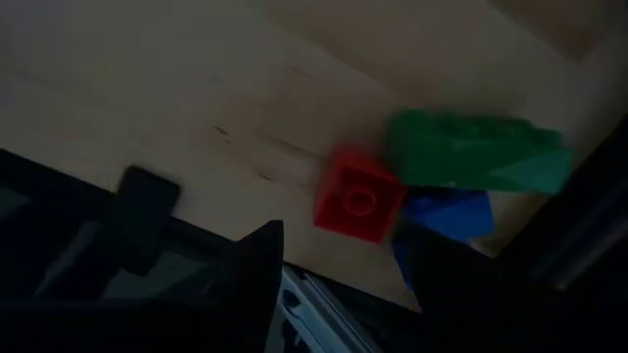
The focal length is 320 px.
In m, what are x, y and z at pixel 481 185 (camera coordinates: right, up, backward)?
(0.061, -0.003, -0.118)

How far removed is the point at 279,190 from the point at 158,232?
0.062m

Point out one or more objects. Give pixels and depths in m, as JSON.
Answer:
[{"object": "red brick", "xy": [358, 200], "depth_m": 0.133}]

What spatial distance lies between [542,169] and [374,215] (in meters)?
0.064

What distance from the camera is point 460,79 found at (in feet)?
0.431

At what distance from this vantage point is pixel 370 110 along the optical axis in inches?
5.34

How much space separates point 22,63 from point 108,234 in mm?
79

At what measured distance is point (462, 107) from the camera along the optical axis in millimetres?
136

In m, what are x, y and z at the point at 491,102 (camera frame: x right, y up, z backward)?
(0.075, 0.032, -0.136)

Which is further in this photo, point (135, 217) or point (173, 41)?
point (135, 217)

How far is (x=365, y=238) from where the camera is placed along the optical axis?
140 mm

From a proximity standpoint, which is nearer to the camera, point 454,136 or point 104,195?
point 454,136

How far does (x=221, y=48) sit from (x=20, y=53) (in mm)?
77

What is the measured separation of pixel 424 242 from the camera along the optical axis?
0.292ft

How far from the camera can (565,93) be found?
0.441ft

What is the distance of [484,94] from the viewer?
13.4cm

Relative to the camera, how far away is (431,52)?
0.126 m
